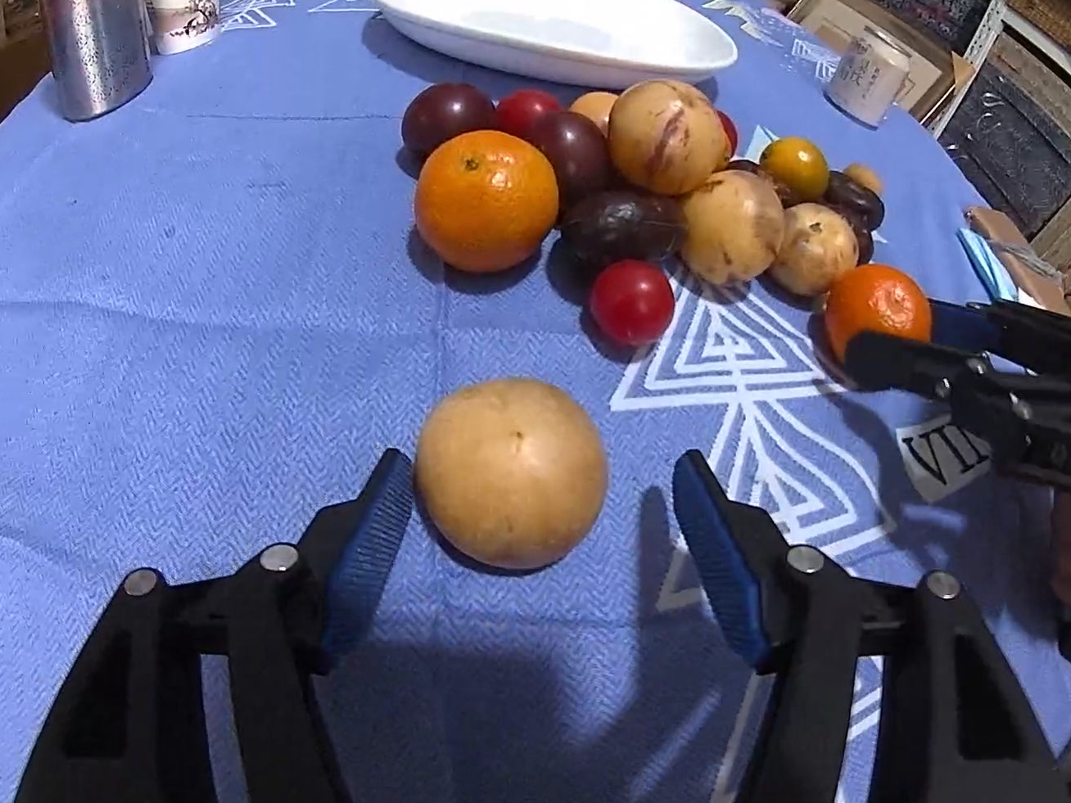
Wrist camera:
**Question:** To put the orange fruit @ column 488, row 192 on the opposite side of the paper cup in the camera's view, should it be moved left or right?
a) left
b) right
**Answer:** a)

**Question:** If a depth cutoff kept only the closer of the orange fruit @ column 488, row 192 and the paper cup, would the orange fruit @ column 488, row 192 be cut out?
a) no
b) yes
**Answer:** a)

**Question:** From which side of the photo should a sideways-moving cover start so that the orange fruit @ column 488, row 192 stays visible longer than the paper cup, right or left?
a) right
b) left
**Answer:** b)

